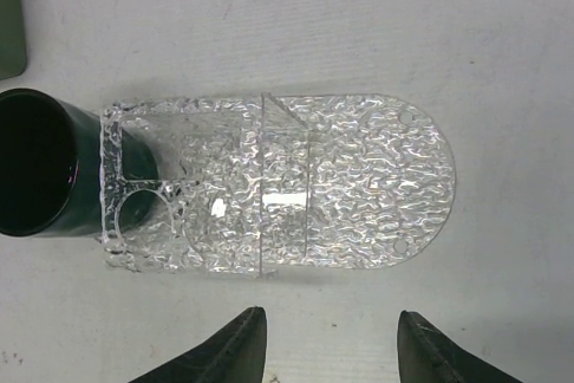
Going 80 mm along the direction the fingers point: short of the dark cup still? Reply YES or NO.
Answer: YES
Should the hand be moved left or right to match up with the dark cup? Tell me briefly.
Answer: To grasp the dark cup, the jaws have to slide left.
